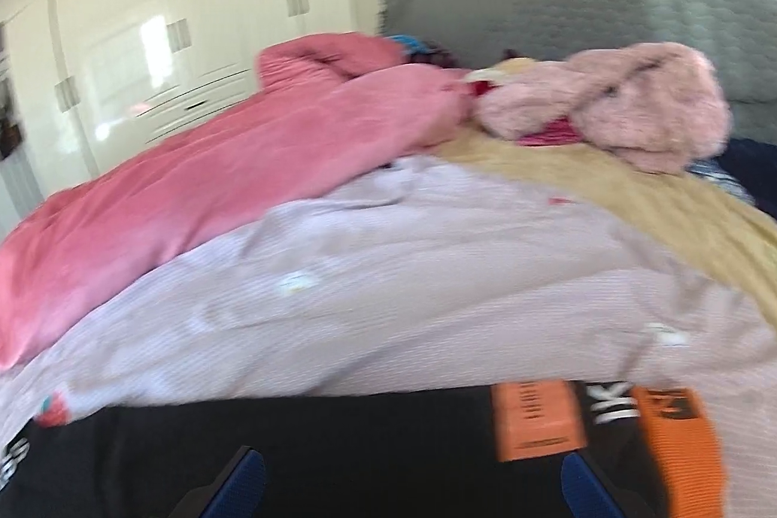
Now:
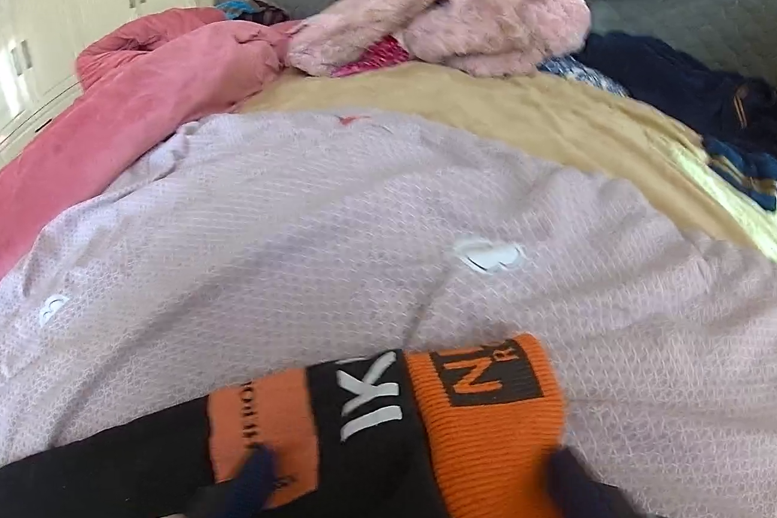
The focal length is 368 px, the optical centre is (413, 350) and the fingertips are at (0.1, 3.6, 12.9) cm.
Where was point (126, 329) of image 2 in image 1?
[411, 321]
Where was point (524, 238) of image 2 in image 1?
[687, 329]
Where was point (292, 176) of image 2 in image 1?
[528, 242]
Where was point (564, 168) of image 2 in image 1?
[711, 280]
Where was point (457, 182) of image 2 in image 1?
[648, 280]
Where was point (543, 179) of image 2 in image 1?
[697, 287]
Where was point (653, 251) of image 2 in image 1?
[758, 349]
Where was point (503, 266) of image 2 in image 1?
[675, 345]
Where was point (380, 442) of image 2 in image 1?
[623, 428]
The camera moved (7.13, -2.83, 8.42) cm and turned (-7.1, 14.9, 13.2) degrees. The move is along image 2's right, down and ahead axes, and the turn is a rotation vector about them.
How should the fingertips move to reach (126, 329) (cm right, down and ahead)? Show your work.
In image 1: (411, 321)
Lens distortion: too large to triangulate
Estimated depth ≈ 14.5 cm
Right of the camera ≈ -14.7 cm
Down from the camera ≈ -1.1 cm
Offset = (right, down, depth) - fingertips = (-14.7, -1.1, 14.5) - (0.1, 3.6, 12.9) = (-14.8, -4.7, 1.6) cm
Between the fingers? no
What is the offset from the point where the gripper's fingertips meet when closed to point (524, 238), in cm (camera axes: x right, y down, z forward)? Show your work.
In image 1: (687, 329)
Lens distortion: too large to triangulate
Estimated depth ≈ 14.9 cm
Right of the camera ≈ 4.8 cm
Down from the camera ≈ -4.8 cm
Offset = (right, down, depth) - fingertips = (4.8, -4.8, 14.9) - (0.1, 3.6, 12.9) = (4.7, -8.4, 2.0) cm
Between the fingers? no
